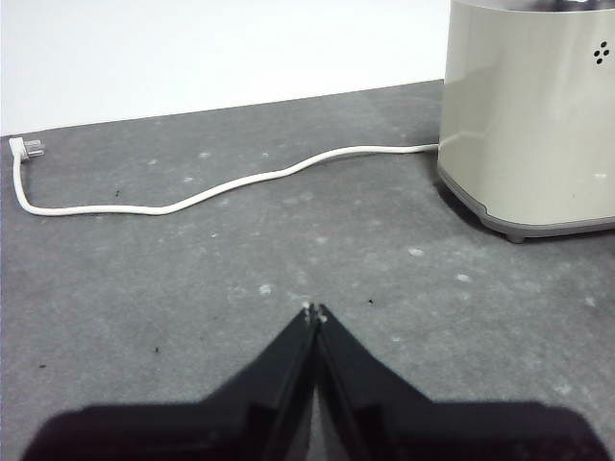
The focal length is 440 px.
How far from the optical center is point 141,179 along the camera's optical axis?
0.51 meters

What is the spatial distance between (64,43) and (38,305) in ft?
1.57

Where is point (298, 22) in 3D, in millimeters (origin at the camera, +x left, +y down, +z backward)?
(26, -333, -699)

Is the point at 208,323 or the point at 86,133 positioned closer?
the point at 208,323

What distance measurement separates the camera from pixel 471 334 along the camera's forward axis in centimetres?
27.5

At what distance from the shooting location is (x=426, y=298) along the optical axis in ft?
1.00

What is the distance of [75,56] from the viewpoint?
652mm

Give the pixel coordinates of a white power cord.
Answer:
[222,188]

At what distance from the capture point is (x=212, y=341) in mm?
288

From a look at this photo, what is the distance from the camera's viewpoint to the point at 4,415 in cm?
25.2

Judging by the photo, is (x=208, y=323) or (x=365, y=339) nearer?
(x=365, y=339)

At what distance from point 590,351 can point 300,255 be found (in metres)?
0.21

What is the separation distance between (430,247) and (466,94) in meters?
0.12

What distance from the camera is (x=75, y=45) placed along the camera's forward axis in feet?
2.11

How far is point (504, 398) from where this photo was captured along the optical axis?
237mm

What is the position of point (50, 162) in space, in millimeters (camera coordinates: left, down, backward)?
(346, -89, -574)

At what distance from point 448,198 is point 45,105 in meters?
0.62

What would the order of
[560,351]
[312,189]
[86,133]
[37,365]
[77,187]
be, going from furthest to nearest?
[86,133]
[77,187]
[312,189]
[37,365]
[560,351]
